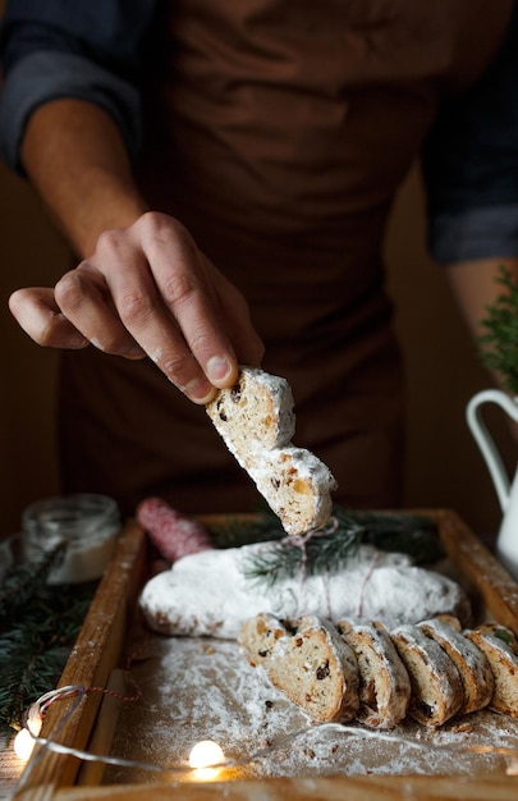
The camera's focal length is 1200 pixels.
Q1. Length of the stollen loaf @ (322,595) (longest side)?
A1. Approx. 8.6 inches.

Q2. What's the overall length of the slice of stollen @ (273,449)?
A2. Approx. 4.3 inches.

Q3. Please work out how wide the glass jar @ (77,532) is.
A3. Approx. 2.9 inches.

